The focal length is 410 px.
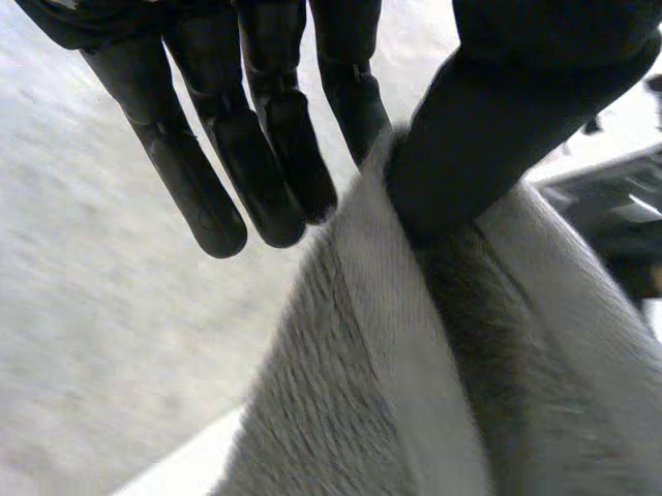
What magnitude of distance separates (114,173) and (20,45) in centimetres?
21.3

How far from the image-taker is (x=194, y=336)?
0.680m

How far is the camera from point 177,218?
699 mm

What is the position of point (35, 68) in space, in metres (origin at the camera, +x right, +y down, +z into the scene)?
(-0.438, -0.271, 0.595)

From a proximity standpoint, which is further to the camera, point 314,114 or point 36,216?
point 314,114

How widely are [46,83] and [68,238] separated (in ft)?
0.780

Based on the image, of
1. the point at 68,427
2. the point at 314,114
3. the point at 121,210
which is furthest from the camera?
the point at 314,114

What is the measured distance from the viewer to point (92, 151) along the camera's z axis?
0.626 metres

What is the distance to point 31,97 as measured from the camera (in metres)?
0.584

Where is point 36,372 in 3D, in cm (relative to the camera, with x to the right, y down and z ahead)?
(-38.8, 15.9, 52.9)

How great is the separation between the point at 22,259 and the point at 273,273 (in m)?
0.407

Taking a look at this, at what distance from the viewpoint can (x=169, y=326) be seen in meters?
0.656

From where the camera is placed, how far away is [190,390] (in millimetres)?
660

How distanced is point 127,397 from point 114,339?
0.088 m

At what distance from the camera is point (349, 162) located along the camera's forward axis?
3.394ft

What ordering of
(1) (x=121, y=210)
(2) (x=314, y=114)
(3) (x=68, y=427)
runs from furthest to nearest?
(2) (x=314, y=114)
(1) (x=121, y=210)
(3) (x=68, y=427)

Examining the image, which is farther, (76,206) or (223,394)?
(223,394)

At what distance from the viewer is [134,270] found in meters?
0.636

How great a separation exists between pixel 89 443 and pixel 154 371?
12.2 centimetres

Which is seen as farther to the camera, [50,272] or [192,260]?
[192,260]

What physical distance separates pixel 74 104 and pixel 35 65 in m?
0.069

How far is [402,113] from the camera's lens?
1.265m

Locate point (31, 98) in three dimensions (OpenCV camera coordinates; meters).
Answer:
(-0.436, -0.222, 0.584)
